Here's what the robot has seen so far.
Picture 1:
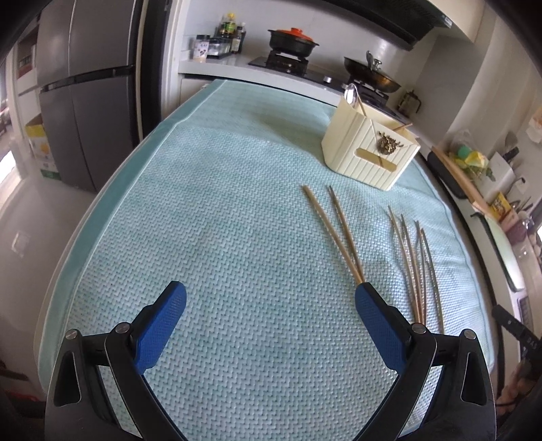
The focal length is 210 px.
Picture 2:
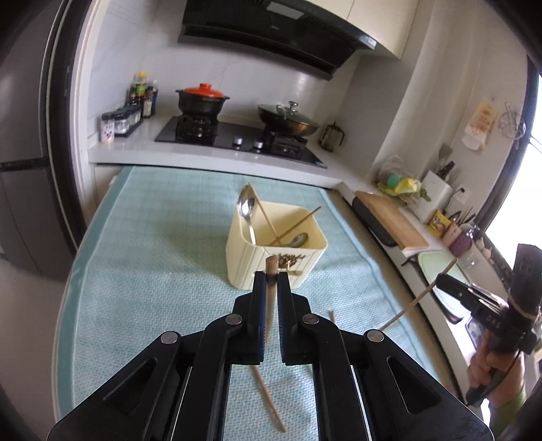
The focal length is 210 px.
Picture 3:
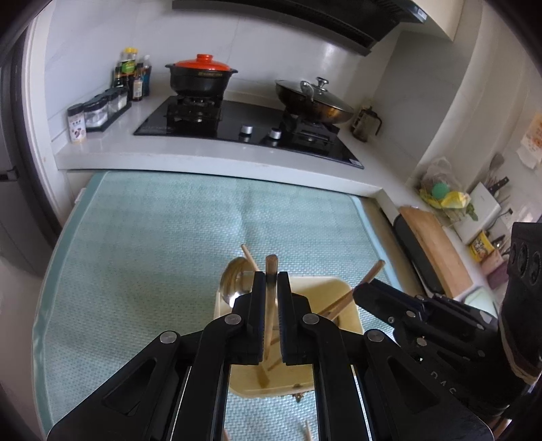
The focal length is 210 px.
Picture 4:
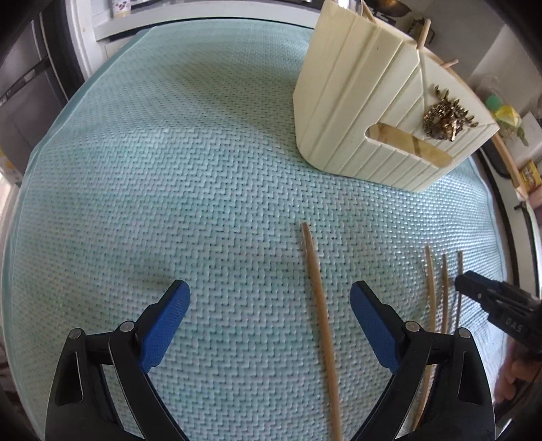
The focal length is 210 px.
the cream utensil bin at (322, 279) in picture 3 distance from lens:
24.2 cm
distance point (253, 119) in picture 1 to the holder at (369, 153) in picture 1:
26.5 cm
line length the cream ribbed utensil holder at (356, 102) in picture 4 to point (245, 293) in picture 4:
13.7 cm
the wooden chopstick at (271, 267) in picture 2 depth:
13.4 cm
